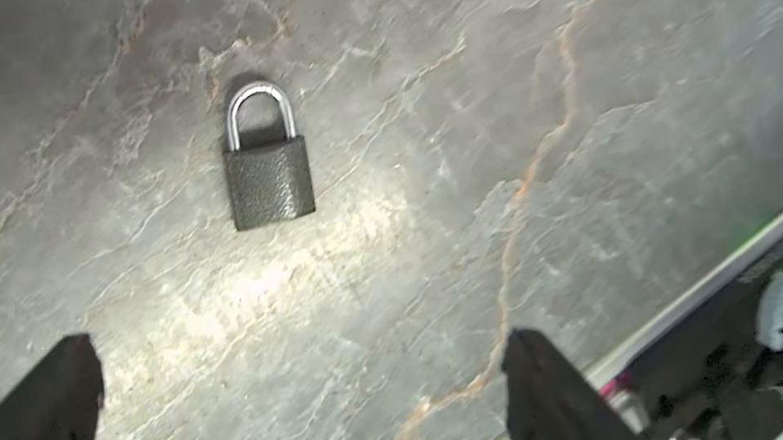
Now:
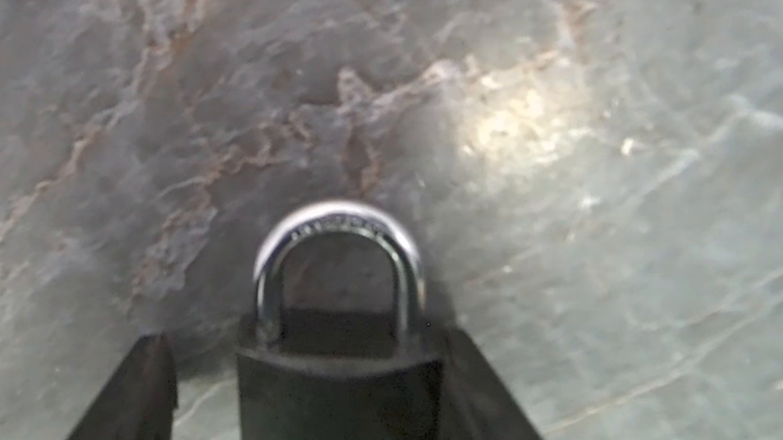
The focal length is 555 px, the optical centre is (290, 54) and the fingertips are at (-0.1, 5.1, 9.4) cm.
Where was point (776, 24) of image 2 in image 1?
[351, 16]
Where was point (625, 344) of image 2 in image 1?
[331, 155]
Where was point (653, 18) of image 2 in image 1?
[309, 18]
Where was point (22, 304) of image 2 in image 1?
[57, 178]
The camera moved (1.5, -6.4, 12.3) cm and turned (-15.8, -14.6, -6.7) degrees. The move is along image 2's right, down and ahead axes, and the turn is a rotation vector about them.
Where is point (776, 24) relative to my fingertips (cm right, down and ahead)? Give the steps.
Match in image 1: (351, 16)
Lens distortion: small
Without the rotation = (351, 16) rotated by (15.8, 14.6, 6.7) degrees = (525, -136)
Shift in x = 525 - 776 = -251 px
Pixels from centre = 525 - 290 = 235 px
Depth = (focal length × move right - pixels from centre × move ahead) / shift = (555 × 1.5 - 235 × 12.3) / (-251) = (832.5 - 2890.5) / (-251) = -2058 / (-251) = 8.2 cm
Right of the camera = (x - centre x) × depth / focal length = (776 - 290) × 8.2 / 555 = 7.2 cm
Down from the camera = (y - centre y) × depth / focal length = (24 - 54) × 8.2 / 555 = -0.4 cm
Offset = (right, down, depth) - fingertips = (7.2, -0.4, 8.2) - (-0.1, 5.1, 9.4) = (7.3, -5.5, -1.2) cm
Is that point where the fingertips would close? no
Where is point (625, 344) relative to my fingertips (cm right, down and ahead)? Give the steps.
Match in image 1: (331, 155)
Lens distortion: small
Without the rotation = (331, 155) rotated by (15.8, 14.6, 6.7) degrees = (475, 14)
Shift in y = 14 - 344 = -330 px
Pixels from centre = 14 - 54 = -40 px
Depth = (focal length × move down - pixels from centre × move ahead) / shift = (555 × (-6.4) - (-40) × 12.3) / (-330) = (-3552 - (-492)) / (-330) = -3060 / (-330) = 9.3 cm
Right of the camera ≈ 5.6 cm
Down from the camera ≈ 4.5 cm
Offset = (right, down, depth) - fingertips = (5.6, 4.5, 9.3) - (-0.1, 5.1, 9.4) = (5.7, -0.6, -0.1) cm
Is that point where the fingertips would close? no
